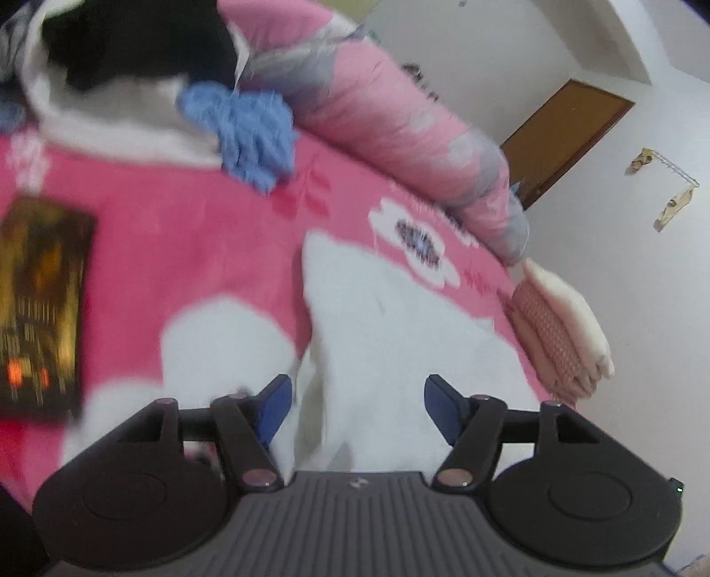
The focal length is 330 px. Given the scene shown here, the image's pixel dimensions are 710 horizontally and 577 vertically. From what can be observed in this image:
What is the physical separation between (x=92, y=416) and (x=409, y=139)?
757 mm

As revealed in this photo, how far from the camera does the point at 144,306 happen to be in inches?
6.82

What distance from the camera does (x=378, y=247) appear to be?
1.606 ft

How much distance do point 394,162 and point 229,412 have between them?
747mm

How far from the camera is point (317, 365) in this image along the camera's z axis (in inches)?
9.40

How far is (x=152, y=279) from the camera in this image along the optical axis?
189 millimetres

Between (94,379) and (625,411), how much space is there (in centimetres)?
168.7

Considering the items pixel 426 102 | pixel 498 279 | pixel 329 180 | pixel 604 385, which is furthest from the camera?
pixel 604 385

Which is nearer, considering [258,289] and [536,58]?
[258,289]

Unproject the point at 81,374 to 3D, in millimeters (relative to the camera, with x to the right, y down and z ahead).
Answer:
(-138, 35, 119)

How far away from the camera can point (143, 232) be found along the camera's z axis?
0.205 metres

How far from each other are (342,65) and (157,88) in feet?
1.362

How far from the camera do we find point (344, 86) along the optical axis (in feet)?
1.784

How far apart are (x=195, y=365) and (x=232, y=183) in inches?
9.39

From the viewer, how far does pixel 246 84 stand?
47.8 centimetres

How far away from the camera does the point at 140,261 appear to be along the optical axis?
0.623ft

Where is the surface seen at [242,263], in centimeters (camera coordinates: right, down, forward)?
(-9.5, -3.4, 26.2)

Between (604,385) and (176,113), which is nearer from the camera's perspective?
(176,113)

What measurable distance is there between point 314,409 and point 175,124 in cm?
30.7

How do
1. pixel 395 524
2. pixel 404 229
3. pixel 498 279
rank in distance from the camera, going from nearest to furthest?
pixel 395 524 < pixel 404 229 < pixel 498 279

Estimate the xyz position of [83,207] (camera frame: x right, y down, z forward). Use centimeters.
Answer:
(-20.0, -7.1, 17.2)

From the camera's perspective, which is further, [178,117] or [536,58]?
[536,58]

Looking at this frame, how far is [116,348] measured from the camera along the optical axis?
142mm
